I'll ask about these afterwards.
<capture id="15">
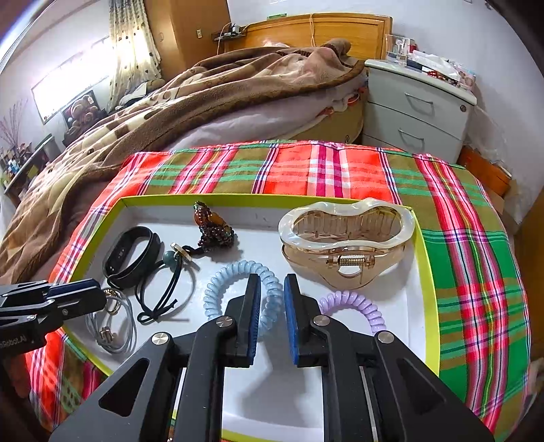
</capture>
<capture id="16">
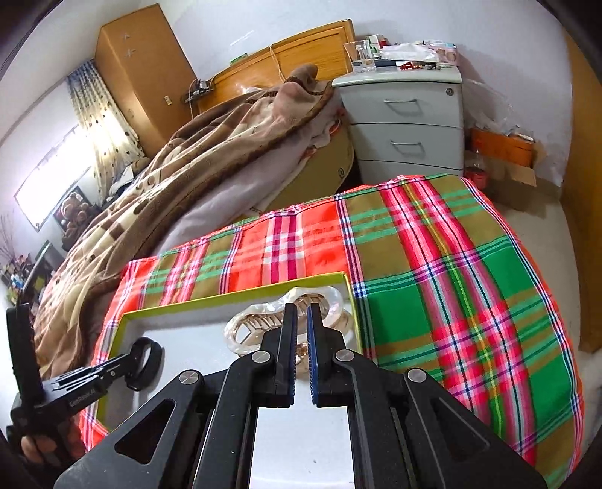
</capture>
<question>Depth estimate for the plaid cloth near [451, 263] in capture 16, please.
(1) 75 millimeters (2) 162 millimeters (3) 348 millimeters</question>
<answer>2</answer>
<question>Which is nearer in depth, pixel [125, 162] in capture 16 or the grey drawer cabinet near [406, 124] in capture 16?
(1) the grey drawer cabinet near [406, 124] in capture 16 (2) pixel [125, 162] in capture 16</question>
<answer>1</answer>
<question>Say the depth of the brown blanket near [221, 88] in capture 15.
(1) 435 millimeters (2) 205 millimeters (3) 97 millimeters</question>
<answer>1</answer>
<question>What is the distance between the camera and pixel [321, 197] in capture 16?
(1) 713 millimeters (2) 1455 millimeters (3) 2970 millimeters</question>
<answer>1</answer>
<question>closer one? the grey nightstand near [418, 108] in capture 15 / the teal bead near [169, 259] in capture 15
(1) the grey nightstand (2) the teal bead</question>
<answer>2</answer>
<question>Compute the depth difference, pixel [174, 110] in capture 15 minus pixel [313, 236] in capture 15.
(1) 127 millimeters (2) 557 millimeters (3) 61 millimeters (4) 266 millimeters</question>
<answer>4</answer>
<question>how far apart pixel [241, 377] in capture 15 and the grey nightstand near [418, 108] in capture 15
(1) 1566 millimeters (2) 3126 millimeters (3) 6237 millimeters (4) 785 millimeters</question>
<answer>4</answer>
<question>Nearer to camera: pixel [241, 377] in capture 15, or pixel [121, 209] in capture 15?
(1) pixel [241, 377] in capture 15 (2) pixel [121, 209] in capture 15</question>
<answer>1</answer>
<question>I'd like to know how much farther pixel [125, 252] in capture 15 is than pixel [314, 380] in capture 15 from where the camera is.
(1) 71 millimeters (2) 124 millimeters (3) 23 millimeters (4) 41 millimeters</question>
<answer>1</answer>
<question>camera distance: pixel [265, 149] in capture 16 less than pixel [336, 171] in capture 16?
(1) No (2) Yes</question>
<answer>2</answer>
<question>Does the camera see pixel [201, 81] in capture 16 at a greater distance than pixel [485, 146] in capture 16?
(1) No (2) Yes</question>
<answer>2</answer>
